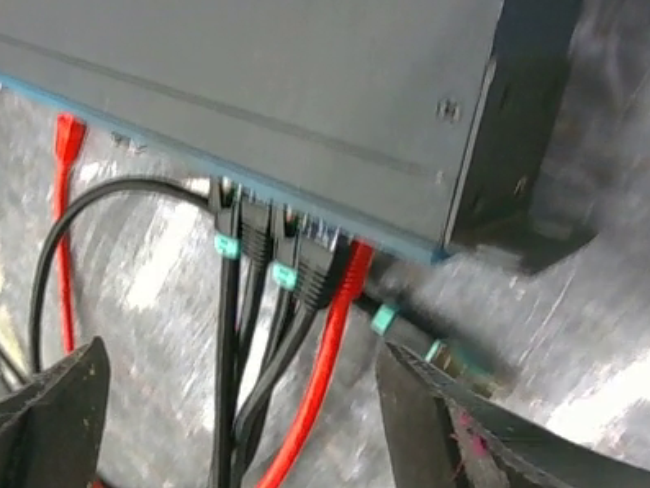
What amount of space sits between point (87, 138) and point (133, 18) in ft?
0.408

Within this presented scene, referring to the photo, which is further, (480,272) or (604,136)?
(480,272)

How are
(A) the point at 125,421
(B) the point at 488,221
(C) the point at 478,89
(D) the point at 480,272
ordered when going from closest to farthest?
(C) the point at 478,89
(B) the point at 488,221
(D) the point at 480,272
(A) the point at 125,421

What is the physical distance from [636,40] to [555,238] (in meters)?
0.048

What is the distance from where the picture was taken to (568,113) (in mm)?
169

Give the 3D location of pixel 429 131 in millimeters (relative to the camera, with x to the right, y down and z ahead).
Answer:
(22, -24, 145)

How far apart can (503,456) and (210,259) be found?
0.197 m

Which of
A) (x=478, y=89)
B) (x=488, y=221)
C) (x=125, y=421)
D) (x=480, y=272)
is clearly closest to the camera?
(x=478, y=89)

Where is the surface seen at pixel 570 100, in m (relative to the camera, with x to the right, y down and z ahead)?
(0.061, -0.036, 0.169)

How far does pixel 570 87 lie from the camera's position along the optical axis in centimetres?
16.8

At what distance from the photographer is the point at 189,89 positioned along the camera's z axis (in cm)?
19.1

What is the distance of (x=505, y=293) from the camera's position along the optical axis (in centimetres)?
18.9

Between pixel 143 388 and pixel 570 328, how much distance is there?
22.3cm

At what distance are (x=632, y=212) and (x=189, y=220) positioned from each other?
0.171 m

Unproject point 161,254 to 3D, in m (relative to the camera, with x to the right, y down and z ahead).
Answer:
(-0.076, 0.005, 0.290)

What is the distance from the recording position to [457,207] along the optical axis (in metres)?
0.144

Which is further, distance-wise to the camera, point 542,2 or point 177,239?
point 177,239

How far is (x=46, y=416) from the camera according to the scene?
99 millimetres

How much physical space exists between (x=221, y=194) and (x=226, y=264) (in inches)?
1.11

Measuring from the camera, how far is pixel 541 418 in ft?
0.623

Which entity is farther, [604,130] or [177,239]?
[177,239]

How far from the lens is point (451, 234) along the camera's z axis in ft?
0.480

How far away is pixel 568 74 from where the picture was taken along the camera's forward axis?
0.167m
